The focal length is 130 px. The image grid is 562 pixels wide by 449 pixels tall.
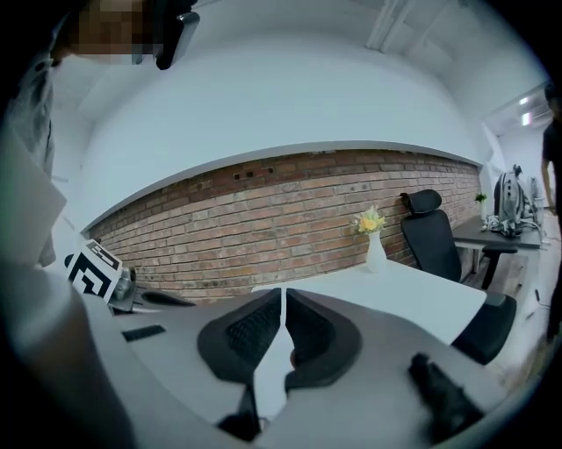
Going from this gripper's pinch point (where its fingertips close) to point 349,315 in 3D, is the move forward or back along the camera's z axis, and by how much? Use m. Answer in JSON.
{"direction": "back", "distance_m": 0.045}

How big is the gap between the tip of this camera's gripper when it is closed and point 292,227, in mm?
607

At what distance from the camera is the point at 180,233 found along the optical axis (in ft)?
2.342

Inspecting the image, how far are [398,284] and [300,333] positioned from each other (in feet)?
1.884

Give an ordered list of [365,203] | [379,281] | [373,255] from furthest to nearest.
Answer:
[365,203], [373,255], [379,281]

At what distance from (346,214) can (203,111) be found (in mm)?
1019

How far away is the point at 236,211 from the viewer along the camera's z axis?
712 mm

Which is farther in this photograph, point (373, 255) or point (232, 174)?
point (232, 174)

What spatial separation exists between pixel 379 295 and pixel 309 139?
0.727 meters

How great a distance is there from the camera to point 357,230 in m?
0.707

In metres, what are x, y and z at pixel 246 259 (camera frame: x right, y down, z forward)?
(-0.201, 0.193, 0.710)

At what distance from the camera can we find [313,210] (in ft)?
2.327

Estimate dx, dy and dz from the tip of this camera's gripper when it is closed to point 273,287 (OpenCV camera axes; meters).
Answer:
(-0.041, 0.283, 0.561)

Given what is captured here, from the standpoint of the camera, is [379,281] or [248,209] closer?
[379,281]

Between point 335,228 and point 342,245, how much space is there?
0.104 m

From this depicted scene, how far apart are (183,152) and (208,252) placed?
580 mm

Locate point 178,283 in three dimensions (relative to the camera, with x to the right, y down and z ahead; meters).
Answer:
(-0.696, 0.398, 0.712)

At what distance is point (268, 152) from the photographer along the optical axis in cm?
60.7

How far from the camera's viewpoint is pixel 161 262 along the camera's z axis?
714 mm

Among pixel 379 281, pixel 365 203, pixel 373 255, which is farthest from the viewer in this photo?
pixel 365 203

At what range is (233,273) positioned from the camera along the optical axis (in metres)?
0.710

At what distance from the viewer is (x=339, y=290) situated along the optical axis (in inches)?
19.85

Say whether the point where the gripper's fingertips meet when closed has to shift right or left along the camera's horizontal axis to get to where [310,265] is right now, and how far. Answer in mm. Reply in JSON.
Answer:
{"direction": "right", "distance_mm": 161}

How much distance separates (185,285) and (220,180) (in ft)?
2.345

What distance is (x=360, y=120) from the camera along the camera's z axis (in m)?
0.566

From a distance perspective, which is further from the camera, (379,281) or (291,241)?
(291,241)

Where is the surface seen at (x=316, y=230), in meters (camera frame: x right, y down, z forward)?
(0.185, 0.032, 0.708)
